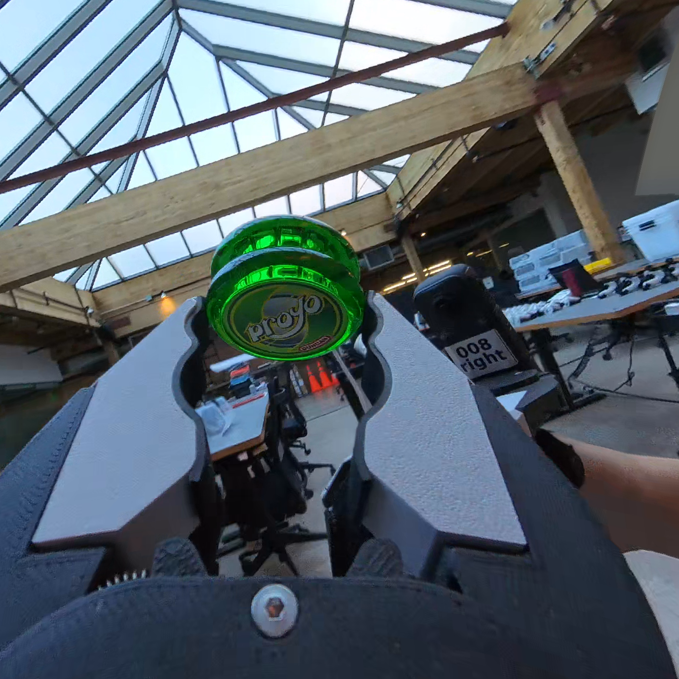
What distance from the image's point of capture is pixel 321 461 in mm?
4016

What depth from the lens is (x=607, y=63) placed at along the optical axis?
17.591ft

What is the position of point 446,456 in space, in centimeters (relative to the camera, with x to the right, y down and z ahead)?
(1.9, 2.2, 7.8)

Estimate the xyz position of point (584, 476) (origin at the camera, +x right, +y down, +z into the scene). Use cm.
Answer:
(12.5, 7.2, 22.9)

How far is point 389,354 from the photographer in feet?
0.342

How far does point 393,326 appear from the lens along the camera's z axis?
115mm

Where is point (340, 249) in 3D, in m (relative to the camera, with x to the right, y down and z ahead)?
(-0.001, -0.031, 0.139)

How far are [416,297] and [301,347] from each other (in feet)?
0.536

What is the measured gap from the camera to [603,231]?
518.6 cm

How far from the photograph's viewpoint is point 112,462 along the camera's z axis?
69mm

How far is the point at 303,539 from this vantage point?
6.963 feet

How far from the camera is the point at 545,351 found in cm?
310.3

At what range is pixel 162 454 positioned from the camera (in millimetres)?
72
